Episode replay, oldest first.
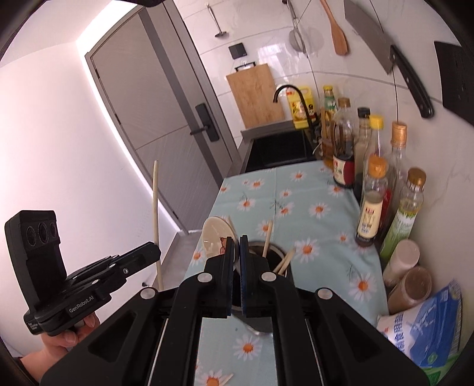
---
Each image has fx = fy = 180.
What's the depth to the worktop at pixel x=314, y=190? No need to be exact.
About 52 cm.
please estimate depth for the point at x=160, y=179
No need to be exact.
About 155 cm.
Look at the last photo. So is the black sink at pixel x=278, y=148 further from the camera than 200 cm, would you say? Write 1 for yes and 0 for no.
0
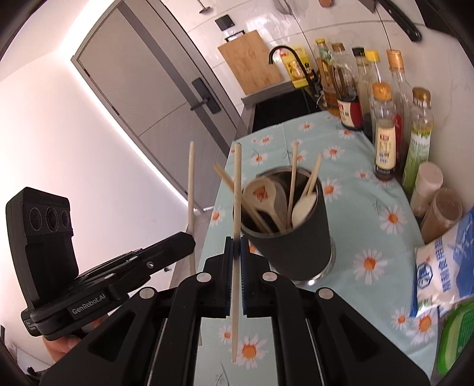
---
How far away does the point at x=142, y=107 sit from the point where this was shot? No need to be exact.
About 115 cm.
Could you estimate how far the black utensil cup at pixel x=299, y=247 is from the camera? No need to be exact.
About 18 cm.
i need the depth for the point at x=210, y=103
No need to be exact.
About 110 cm.
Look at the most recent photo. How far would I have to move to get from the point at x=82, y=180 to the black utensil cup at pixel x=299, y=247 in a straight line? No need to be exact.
About 142 cm.
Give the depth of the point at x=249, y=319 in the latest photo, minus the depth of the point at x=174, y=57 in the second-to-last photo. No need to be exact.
-60 cm.
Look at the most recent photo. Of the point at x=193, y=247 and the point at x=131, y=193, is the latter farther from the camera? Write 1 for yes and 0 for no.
1
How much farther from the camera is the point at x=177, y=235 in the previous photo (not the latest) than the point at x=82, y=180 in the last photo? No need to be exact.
99 cm.
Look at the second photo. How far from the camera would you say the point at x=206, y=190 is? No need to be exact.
About 175 cm.
